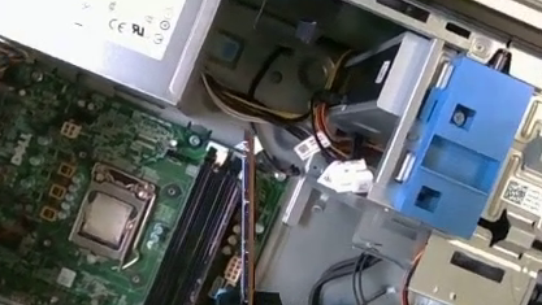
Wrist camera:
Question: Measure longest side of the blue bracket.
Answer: 8.0 centimeters

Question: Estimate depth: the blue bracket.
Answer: 25.0 centimeters

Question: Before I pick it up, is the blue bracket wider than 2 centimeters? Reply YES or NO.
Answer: YES

